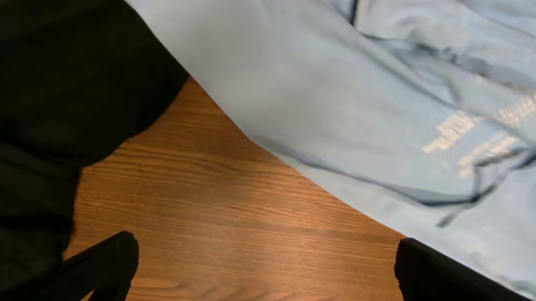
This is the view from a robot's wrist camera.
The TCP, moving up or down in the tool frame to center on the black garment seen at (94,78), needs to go 0.03 m up.
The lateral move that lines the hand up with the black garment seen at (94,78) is 0.14 m to the left.
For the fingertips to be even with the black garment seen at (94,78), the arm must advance 0.16 m.
